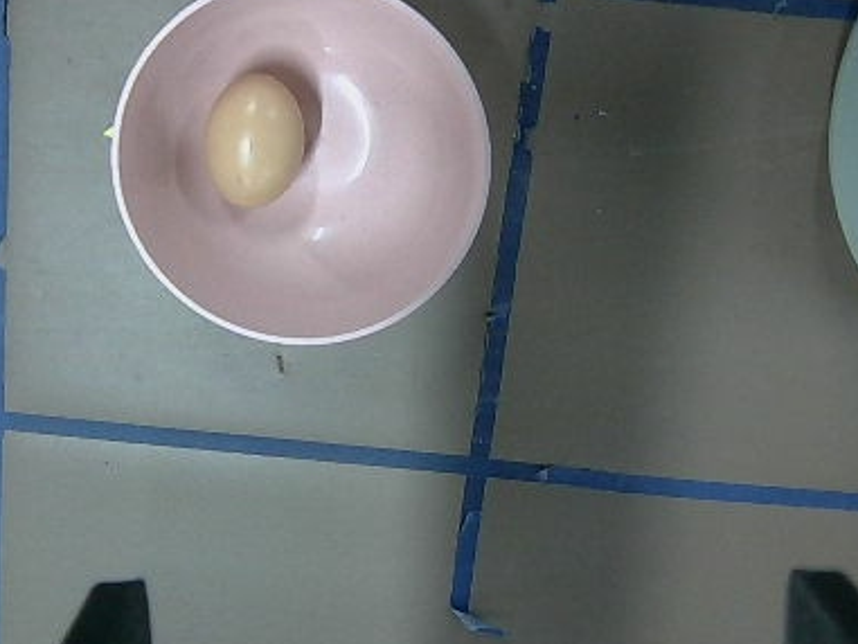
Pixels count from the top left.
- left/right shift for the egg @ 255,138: Left: 0.07 m.
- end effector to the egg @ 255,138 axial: 0.29 m.
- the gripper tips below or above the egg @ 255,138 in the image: Below.
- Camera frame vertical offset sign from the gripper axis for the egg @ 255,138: Up.
